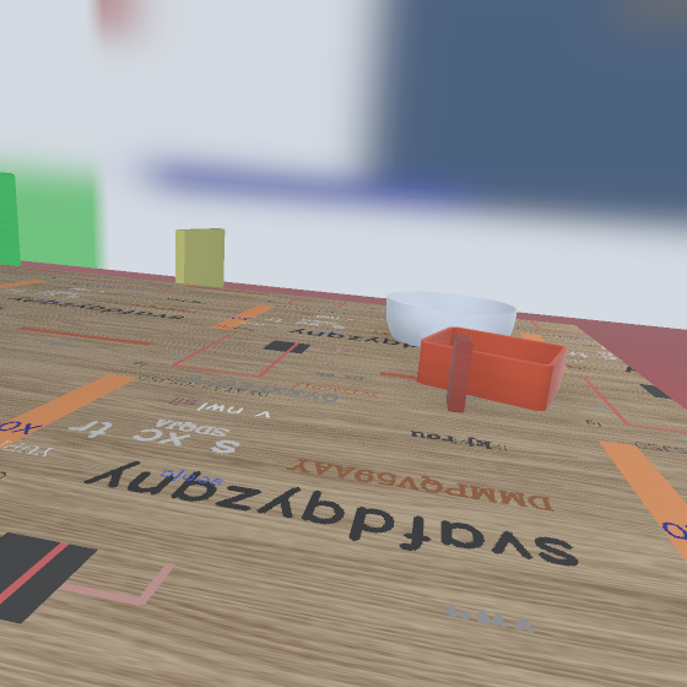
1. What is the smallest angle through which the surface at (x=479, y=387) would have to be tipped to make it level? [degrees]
90 degrees
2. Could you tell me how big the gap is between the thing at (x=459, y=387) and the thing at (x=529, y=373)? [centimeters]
2.0 centimetres
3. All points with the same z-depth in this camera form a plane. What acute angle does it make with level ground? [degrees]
76 degrees
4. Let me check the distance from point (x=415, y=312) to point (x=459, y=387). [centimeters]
19.0 centimetres
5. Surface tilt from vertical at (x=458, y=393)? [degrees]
0 degrees
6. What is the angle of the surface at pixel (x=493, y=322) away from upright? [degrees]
2 degrees
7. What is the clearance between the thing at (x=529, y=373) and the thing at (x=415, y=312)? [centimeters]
3.3 centimetres
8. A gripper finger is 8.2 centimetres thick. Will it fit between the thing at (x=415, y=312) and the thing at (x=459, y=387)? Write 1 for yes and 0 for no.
1
